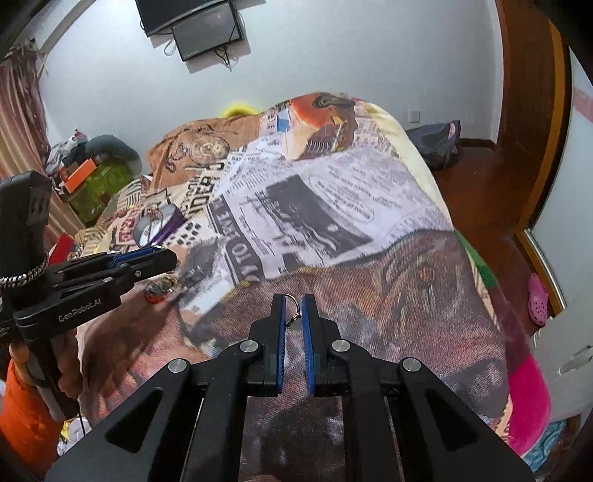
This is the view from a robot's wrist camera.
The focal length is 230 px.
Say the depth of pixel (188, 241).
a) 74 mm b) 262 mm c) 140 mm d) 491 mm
b

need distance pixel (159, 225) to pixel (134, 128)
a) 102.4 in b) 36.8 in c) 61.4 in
c

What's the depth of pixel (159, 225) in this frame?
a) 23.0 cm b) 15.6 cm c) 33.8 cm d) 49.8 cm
c

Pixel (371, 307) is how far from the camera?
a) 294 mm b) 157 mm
b

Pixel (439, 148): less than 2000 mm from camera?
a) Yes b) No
a

